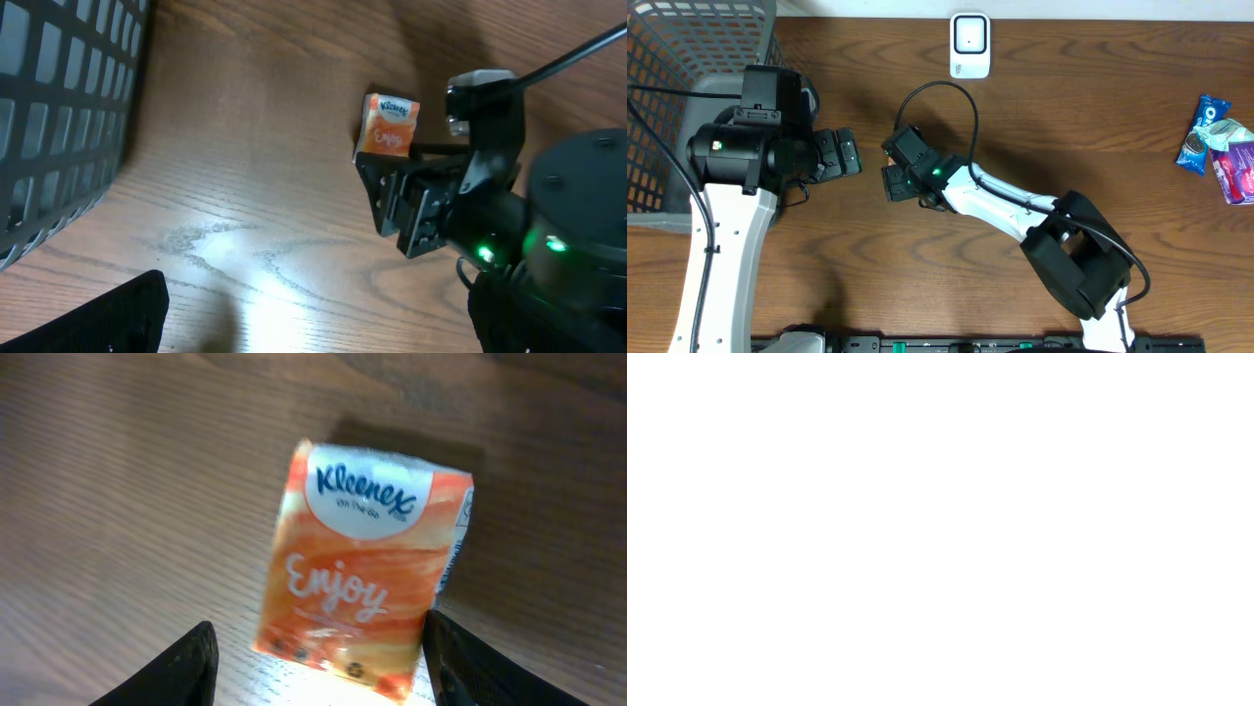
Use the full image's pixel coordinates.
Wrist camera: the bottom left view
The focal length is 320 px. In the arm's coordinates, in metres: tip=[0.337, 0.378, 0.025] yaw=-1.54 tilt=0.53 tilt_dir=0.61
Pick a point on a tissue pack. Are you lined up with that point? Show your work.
Tissue pack: at (367, 579)
Going straight down, the gripper lands at: (310, 644)
Error right in the image ≈ 0.017 m
Error up in the image ≈ 0.020 m
Image right, in the arm's axes = (cos(yaw), sin(yaw)) = (cos(-1.54), sin(-1.54)) = (0.031, -1.000)
Image up, in the arm's axes = (-sin(yaw), cos(yaw)) = (1.000, 0.031)
Move = error right · image right + error up · image up = 0.017 · (0.031, -1.000) + 0.020 · (1.000, 0.031) = (0.021, -0.016) m
New position = tip + move = (0.337, 0.378) + (0.021, -0.016) = (0.358, 0.362) m
Distance to move = √(0.021² + (-0.016)²) = 0.026 m
Lined up (within 0.02 m)? 0.026 ≥ 0.02, so no
